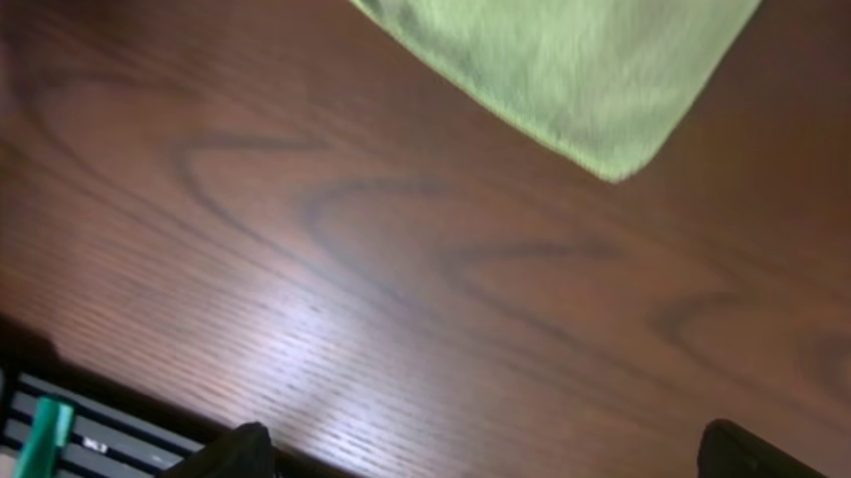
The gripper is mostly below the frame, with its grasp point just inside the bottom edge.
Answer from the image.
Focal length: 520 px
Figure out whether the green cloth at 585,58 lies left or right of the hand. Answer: right
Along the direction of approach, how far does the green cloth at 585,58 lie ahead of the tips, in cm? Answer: approx. 26.3cm
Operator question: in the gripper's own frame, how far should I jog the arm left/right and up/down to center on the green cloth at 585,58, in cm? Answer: right by 6.2cm; up by 5.8cm
